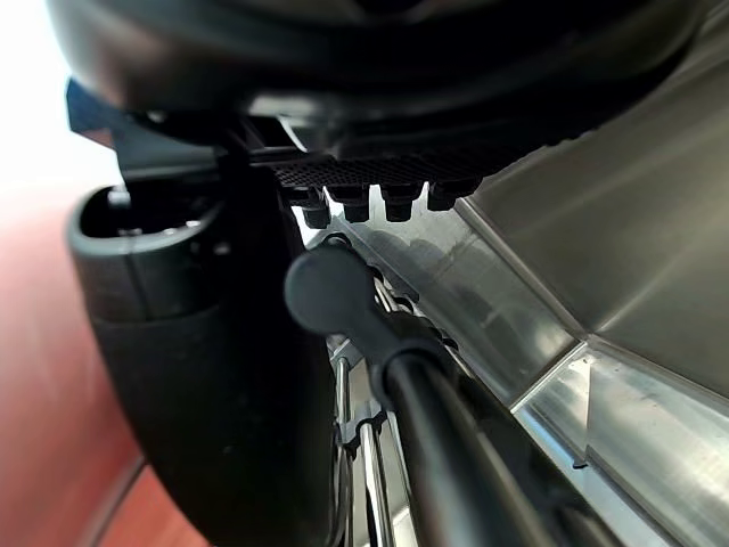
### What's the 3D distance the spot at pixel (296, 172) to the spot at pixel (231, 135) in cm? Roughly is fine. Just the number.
2

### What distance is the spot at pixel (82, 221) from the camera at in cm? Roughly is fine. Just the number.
6

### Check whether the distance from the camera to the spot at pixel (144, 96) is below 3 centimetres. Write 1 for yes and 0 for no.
0

